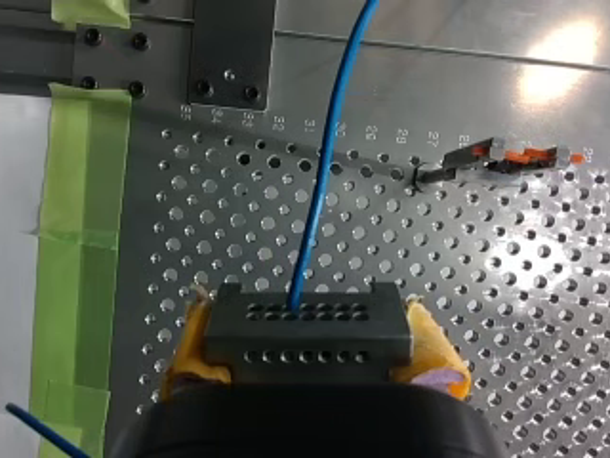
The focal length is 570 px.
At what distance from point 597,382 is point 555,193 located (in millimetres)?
129

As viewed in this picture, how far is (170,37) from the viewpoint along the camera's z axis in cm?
36.6

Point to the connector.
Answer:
(307, 323)

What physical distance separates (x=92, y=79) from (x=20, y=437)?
9.38 inches

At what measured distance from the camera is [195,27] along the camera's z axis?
364mm

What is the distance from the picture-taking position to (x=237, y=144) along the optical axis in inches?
14.57

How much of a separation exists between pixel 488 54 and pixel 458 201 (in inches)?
3.74

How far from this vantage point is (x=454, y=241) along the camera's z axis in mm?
379

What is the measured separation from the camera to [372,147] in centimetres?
37.3

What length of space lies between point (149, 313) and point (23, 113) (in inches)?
5.91

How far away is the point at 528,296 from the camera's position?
379 millimetres

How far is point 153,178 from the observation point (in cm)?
36.9

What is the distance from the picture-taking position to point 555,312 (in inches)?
14.96

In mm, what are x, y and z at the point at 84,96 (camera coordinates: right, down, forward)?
(-139, -84, 365)

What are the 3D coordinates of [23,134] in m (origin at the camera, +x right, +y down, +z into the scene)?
(-0.179, -0.060, 0.367)
